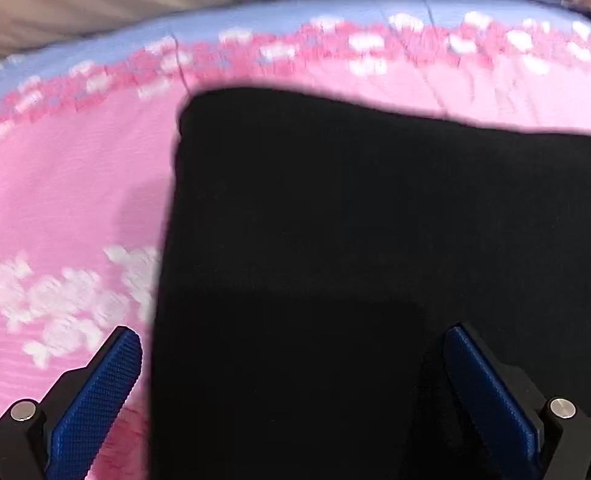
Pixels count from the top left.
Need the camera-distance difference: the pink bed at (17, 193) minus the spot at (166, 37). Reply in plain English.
-5.7 in.

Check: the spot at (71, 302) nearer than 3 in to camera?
no

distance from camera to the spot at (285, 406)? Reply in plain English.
It's roughly 4.3 in from the lens.

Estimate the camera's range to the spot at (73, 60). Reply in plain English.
I'd estimate 15.0 in.

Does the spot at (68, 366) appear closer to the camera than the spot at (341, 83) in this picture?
yes

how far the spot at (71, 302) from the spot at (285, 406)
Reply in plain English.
It's about 5.1 in.

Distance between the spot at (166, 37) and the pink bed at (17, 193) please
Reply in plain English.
Around 10.0 in, point to point.

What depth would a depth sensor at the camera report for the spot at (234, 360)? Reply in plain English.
4.6 in.

